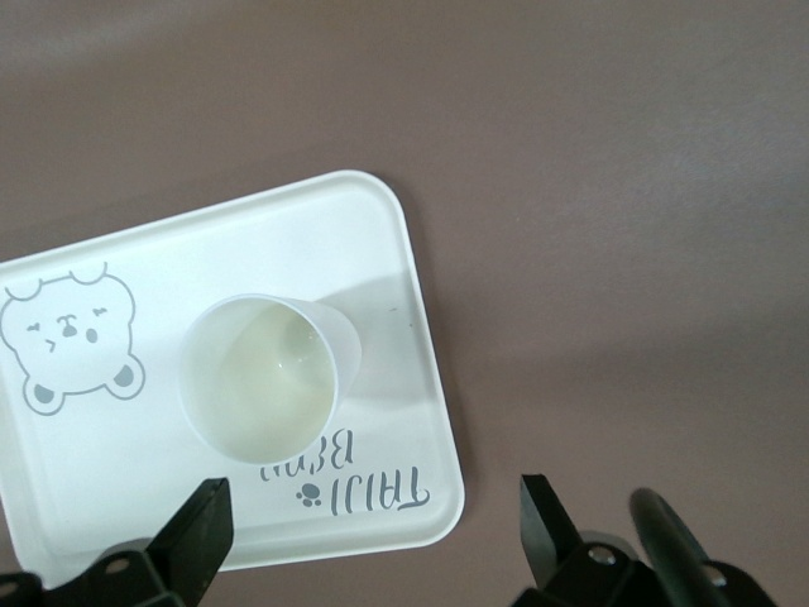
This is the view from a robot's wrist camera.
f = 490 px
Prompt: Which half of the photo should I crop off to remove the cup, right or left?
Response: left

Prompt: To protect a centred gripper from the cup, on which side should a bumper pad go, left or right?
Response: left

